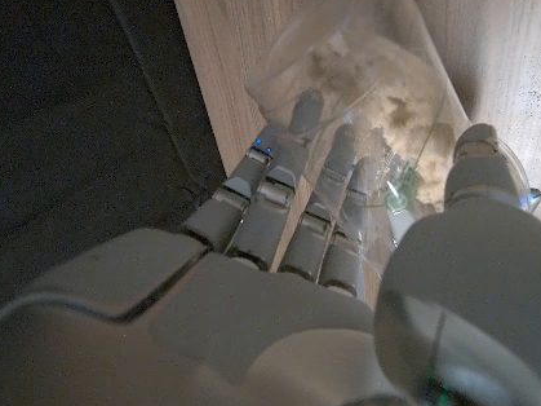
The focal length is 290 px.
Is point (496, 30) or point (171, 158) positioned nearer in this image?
point (496, 30)

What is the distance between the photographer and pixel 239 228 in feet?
0.345

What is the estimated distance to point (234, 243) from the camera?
0.101 metres

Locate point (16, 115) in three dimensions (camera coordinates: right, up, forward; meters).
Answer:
(-0.259, 0.084, 0.362)

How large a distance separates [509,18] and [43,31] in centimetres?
49.5

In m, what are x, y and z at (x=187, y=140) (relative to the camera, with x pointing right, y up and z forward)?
(-0.133, 0.098, 0.524)

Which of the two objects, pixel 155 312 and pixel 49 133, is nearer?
pixel 155 312

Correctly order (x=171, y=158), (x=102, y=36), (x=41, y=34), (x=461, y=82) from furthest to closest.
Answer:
(x=171, y=158), (x=102, y=36), (x=41, y=34), (x=461, y=82)

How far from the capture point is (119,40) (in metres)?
0.432

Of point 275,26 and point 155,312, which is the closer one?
point 155,312

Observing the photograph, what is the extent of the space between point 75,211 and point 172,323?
0.410m

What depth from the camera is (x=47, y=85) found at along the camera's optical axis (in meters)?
0.378

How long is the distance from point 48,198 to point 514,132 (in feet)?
1.789

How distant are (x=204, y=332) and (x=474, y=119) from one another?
0.376 metres

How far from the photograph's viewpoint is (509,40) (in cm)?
25.4

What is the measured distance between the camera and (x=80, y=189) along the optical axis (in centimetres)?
41.1

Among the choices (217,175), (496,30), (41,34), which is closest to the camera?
(496,30)

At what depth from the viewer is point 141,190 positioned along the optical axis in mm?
470

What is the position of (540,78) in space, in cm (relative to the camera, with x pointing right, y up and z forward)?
(28.1, 12.2, 25.2)

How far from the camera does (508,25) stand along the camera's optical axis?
0.819ft

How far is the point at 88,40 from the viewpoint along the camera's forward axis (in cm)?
40.5

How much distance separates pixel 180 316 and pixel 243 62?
0.455 m

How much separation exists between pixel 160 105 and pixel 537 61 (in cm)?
49.4
